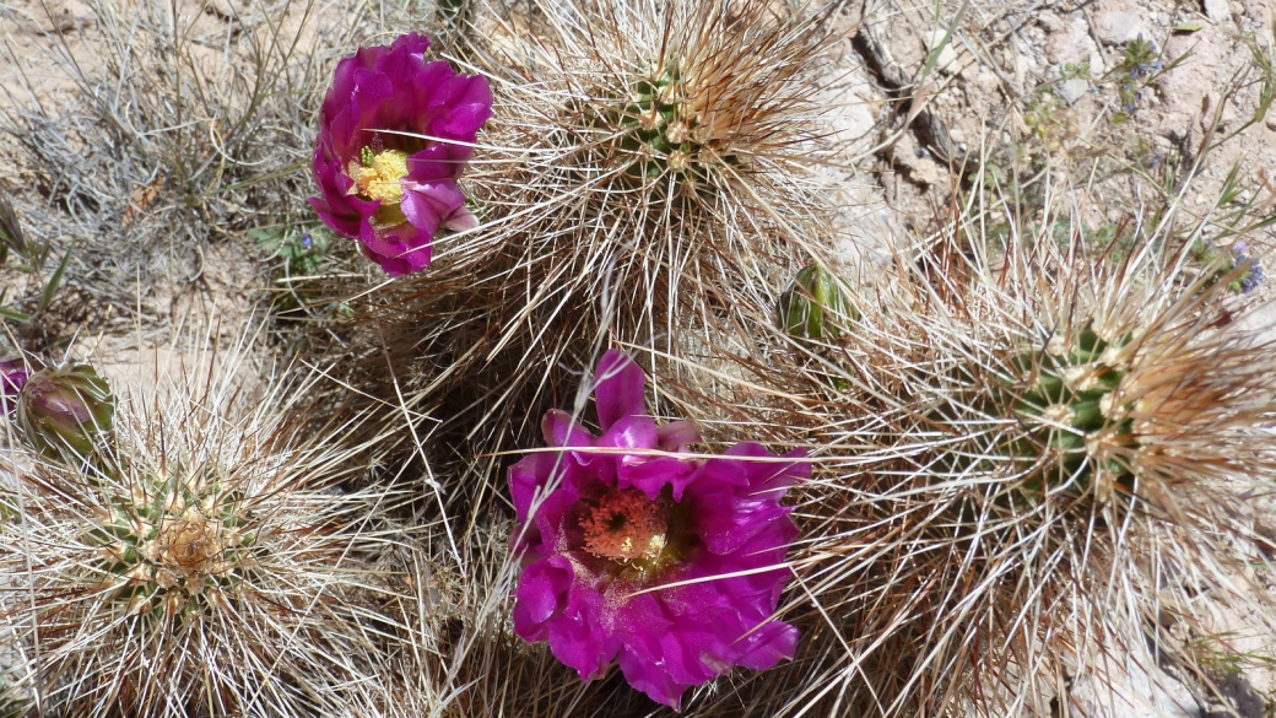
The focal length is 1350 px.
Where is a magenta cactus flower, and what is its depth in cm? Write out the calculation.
Location: (652, 544)
Edge pixels: (555, 411), (746, 667)
Apparent size = √((746 − 555)² + (667 − 411)²) = 319 px
Actual size ≈ 7.1 cm
Depth = focal length × actual size ÷ apparent size = 1350 × 7.1 ÷ 319 = 30.0 cm
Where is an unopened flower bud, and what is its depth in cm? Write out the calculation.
Location: (65, 409)
Edge pixels: (19, 422), (114, 398)
Apparent size = √((114 − 19)² + (422 − 398)²) = 98 px
Actual size ≈ 2.3 cm
Depth = focal length × actual size ÷ apparent size = 1350 × 2.3 ÷ 98 = 31.7 cm
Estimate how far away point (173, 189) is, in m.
0.426
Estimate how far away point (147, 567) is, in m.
0.310
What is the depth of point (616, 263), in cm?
33.1
